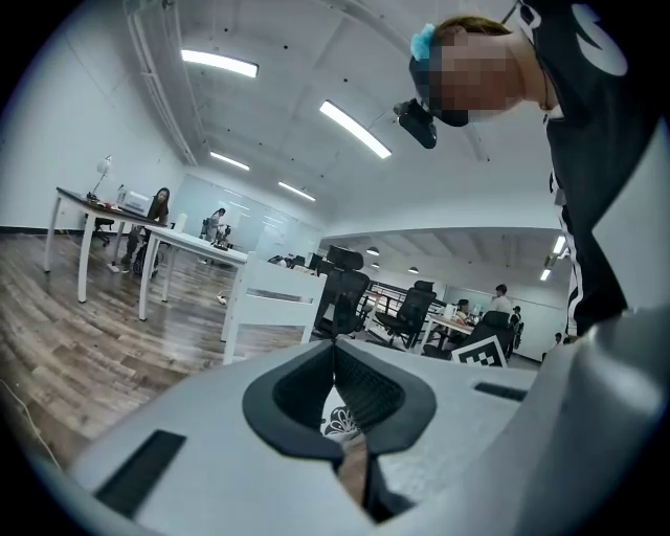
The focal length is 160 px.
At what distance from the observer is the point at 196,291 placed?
1.802 m

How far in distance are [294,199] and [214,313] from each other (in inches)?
195.06

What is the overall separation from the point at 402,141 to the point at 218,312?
402.7cm

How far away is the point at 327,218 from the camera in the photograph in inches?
243.96

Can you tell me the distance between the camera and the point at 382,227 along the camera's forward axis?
3.612m

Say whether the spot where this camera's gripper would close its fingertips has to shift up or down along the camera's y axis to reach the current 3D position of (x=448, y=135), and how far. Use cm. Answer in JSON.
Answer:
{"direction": "up", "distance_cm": 219.0}

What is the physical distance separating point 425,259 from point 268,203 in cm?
615.1

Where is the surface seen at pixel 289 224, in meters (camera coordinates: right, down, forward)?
(-1.593, -1.473, 5.572)

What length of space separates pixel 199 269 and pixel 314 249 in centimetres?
404.6

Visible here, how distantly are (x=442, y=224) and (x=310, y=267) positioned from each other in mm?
3350

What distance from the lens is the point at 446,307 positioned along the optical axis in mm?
2308

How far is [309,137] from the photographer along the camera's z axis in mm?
3104

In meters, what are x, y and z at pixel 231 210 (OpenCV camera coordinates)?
(-0.875, -0.466, 1.194)

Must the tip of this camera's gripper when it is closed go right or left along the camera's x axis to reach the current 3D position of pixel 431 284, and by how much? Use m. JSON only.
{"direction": "right", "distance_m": 1.443}

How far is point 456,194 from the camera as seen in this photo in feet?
7.123

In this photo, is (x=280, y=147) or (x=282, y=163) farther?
(x=282, y=163)

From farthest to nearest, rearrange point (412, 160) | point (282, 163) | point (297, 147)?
1. point (282, 163)
2. point (297, 147)
3. point (412, 160)

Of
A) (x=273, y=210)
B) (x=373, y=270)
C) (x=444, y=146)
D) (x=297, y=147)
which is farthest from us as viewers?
(x=373, y=270)

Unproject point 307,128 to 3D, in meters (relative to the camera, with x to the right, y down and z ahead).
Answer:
(-0.566, -3.013, 2.816)

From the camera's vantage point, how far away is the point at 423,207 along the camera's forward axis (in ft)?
8.989

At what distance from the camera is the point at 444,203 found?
7.764 feet

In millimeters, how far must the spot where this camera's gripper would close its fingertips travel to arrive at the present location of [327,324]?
1430

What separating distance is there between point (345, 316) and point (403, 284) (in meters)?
5.089

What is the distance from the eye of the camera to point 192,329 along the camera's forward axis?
105.5 cm

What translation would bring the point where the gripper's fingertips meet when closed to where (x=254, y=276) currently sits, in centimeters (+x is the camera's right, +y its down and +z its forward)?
(-27.0, -1.2, 38.8)

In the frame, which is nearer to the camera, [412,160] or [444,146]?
[444,146]

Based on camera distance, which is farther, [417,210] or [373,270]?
[373,270]
